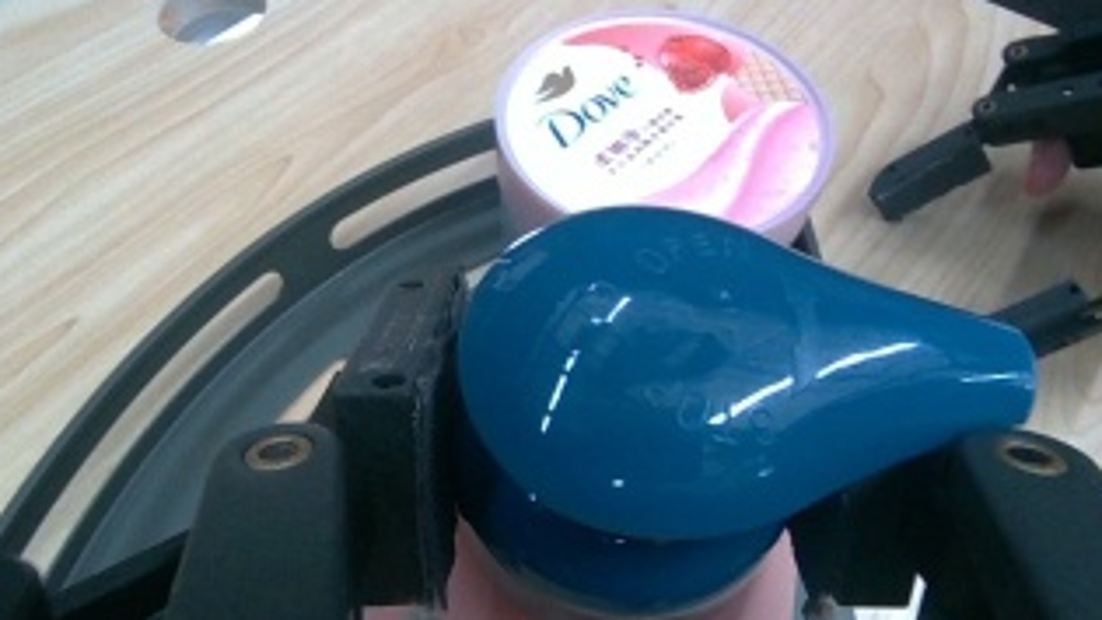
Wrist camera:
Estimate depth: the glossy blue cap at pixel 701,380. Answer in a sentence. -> Along the camera's viewing axis, the glossy blue cap at pixel 701,380 is 2.9in out.
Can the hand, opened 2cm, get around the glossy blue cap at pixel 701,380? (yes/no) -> No
